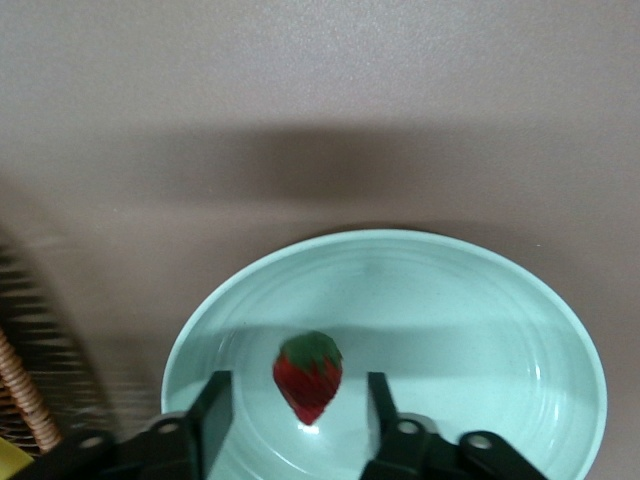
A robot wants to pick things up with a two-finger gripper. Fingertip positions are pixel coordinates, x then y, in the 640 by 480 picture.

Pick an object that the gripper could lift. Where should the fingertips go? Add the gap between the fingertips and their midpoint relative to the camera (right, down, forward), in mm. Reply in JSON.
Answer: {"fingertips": [[250, 366], [362, 380]], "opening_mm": 54, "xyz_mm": [-8, 62, 186]}

